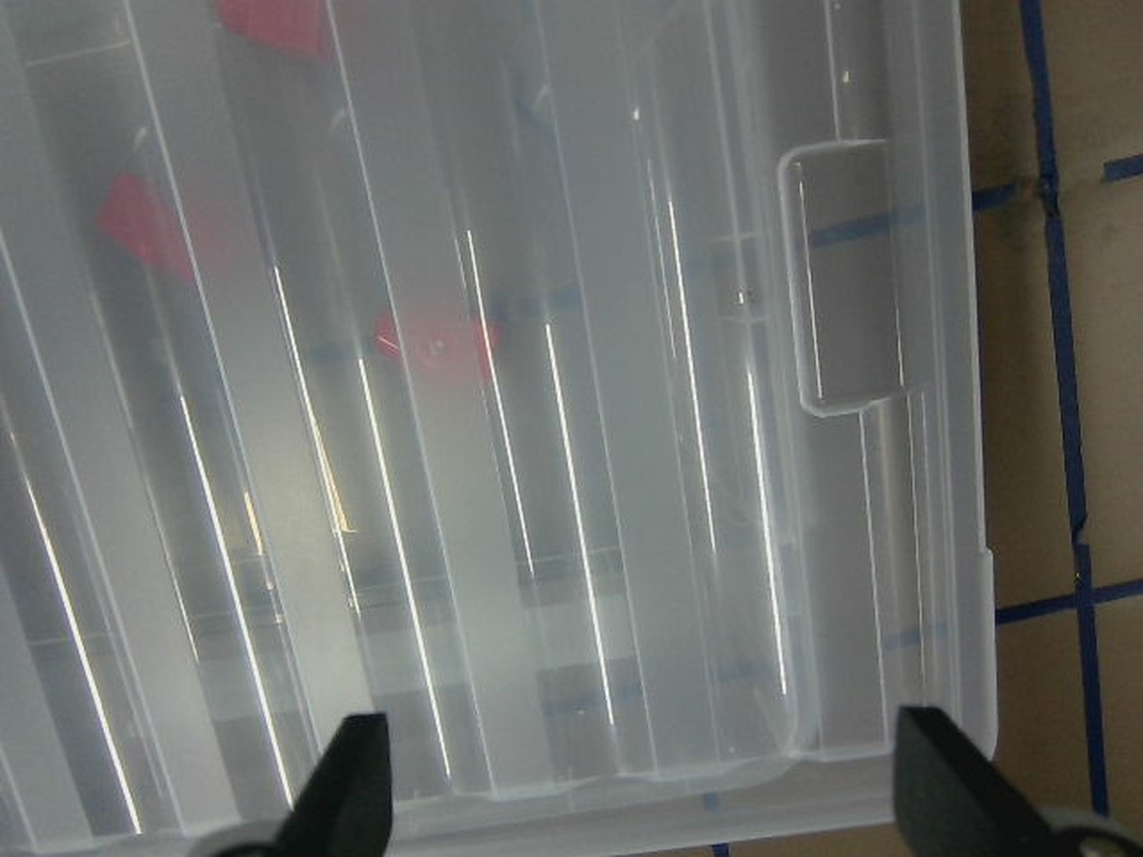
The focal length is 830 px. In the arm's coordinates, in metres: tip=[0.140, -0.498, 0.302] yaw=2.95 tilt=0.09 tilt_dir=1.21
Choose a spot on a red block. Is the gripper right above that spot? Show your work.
Red block: pixel (288, 25)
Spot straight below the gripper: (616, 525)
Gap right in the picture ≈ -0.101 m
Gap up in the picture ≈ 0.165 m
Picture right, in the arm's axes = (cos(yaw), sin(yaw)) = (cos(2.95), sin(2.95)) = (-0.982, 0.190)
Picture up, in the arm's axes = (-sin(yaw), cos(yaw)) = (-0.190, -0.982)
Move = gap right · picture right + gap up · picture up = -0.101 · (-0.982, 0.190) + 0.165 · (-0.190, -0.982) = (0.068, -0.181) m
Target = tip + move = (0.140, -0.498) + (0.068, -0.181) = (0.208, -0.679) m
Distance to move = √(0.068² + (-0.181)²) = 0.193 m
Lined up (within 0.02 m)? 0.193 ≥ 0.02, so no
